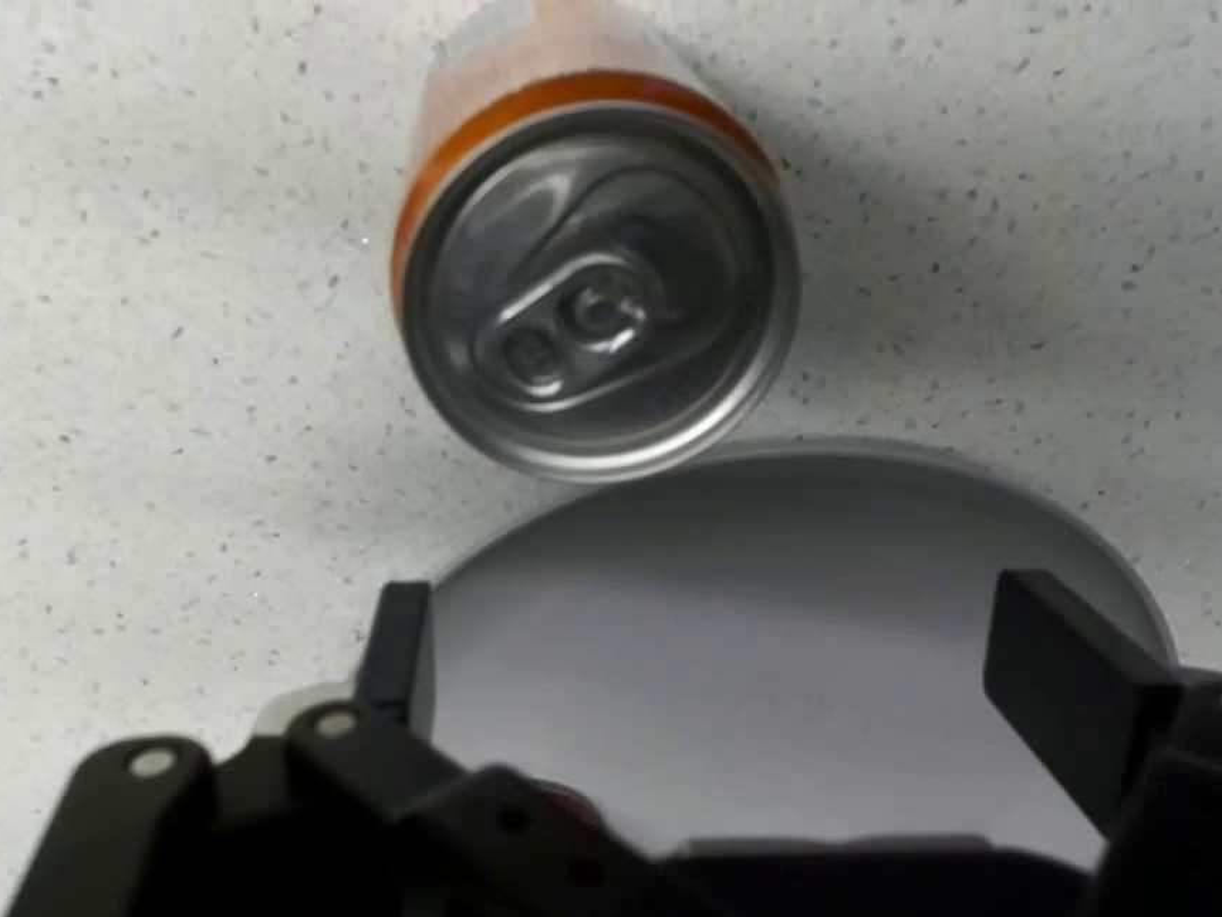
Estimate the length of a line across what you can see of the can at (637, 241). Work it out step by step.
True size ~ 5.2 cm
Opposite edges: (395, 241), (793, 241)
Size in pixels = 793 - 395 = 398 px
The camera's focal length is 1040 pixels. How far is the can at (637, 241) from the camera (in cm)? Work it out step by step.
Distance = focal length * true size / size in pixels = 1040 * 5.2 / 398 = 13.6 cm
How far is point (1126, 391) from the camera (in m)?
0.268
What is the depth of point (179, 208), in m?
0.233
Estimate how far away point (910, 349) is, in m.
0.259
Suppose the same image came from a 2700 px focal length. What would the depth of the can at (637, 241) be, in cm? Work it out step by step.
Distance = focal length * true size / size in pixels = 2700 * 5.2 / 398 = 35.3 cm
